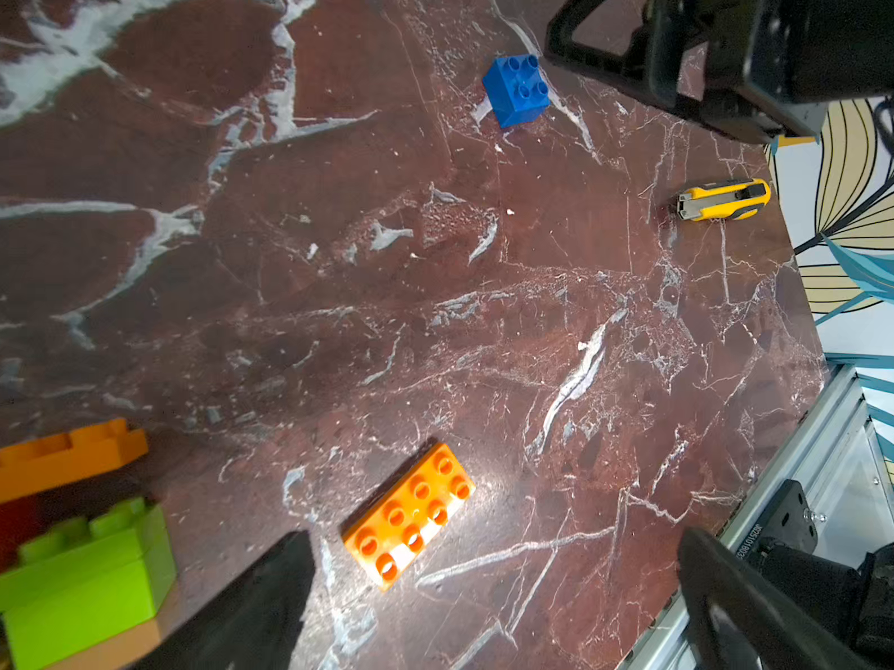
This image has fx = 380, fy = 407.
what is distance of the orange plate at (388, 537) to the camera Answer: The orange plate at (388, 537) lies at roughly 18.5 centimeters from the camera.
Can you confirm the jaws are lined up with the small blue brick to within 5 centimeters? Write 1 for yes and 0 for no. Answer: 0
How far do I need to slide sideways to line up with the orange plate at (388, 537)? Answer: Centering the tool tip on the orange plate at (388, 537) calls for a sideways translation of 5.1 centimeters to the left.
Teleop check — nudging the hand 8.7 centimeters forward, would it still be short of the small blue brick? Write 1 for yes and 0 for no. Answer: 1
